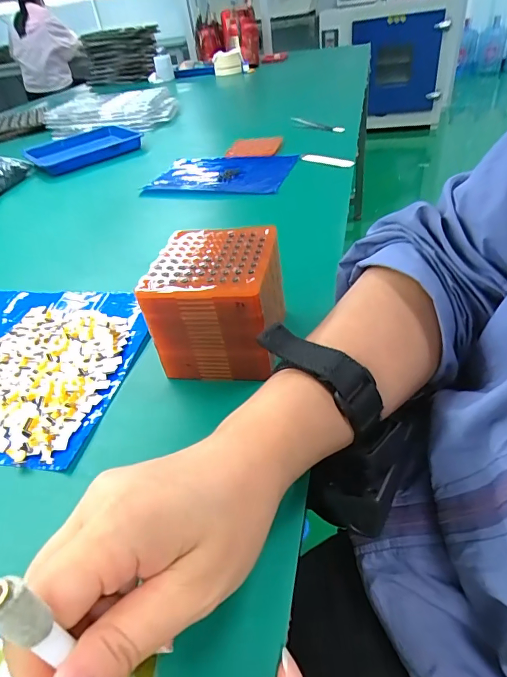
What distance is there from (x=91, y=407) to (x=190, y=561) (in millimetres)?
186

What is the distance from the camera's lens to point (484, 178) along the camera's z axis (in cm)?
23.7

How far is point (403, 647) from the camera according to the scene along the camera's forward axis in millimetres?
246

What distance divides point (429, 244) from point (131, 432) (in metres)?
0.23

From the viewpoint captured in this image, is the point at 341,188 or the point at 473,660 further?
the point at 341,188

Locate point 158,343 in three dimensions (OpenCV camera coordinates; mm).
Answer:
(-68, 3, 290)

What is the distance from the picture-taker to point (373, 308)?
245 mm

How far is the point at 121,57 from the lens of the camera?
1.40 metres

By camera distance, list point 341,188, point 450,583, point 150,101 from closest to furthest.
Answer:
point 450,583, point 341,188, point 150,101

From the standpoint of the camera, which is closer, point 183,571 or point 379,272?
point 183,571

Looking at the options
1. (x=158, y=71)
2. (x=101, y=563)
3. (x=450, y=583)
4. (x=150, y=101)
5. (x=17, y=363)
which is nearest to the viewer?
(x=101, y=563)

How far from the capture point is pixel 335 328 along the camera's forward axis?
0.24 m

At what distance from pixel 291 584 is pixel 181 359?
0.16 metres

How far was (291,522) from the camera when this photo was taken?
20.9 centimetres

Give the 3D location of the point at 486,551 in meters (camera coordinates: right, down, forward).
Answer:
(0.116, 0.106, 0.203)

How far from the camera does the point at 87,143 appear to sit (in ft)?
2.77

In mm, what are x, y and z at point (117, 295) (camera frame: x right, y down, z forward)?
(-136, -43, 408)

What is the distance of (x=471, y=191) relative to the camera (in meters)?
0.24

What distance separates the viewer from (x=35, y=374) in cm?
32.7

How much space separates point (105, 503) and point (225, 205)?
500 millimetres

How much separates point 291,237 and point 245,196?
111 millimetres

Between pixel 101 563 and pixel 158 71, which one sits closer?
pixel 101 563

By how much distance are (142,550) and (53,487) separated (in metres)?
0.15
